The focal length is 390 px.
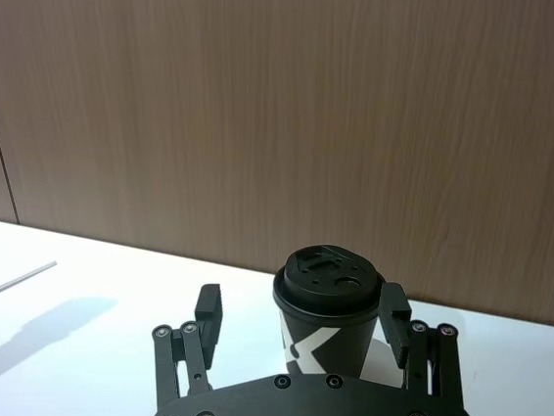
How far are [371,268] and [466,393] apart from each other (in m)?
0.142

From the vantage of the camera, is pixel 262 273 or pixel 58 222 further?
pixel 58 222

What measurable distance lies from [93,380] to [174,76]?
0.328 meters

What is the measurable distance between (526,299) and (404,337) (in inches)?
13.60

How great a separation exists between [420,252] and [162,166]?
1.090ft

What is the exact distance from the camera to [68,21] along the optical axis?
465 mm

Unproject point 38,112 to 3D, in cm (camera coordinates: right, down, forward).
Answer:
(-33.2, -13.4, 53.1)

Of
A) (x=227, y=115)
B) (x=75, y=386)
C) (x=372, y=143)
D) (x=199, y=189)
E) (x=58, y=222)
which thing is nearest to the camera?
(x=75, y=386)

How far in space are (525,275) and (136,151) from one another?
48.0 centimetres

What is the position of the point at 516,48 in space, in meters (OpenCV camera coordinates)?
(0.210, -0.140, 0.335)

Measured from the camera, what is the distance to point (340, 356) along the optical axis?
0.947 ft

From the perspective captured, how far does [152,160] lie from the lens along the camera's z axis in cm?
50.0

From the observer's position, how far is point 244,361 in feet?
1.176

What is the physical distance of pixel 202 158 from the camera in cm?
47.5

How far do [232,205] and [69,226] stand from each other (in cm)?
29.2

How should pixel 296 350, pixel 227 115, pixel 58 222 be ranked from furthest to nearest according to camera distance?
pixel 58 222 → pixel 227 115 → pixel 296 350

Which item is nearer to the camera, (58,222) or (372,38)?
(372,38)

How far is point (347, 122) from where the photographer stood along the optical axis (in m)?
0.404

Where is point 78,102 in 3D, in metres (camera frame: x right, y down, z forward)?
(-0.261, -0.139, 0.503)

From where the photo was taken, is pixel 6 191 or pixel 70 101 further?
pixel 6 191

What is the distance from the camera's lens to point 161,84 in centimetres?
45.7

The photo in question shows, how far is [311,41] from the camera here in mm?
386

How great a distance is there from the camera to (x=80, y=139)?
525mm
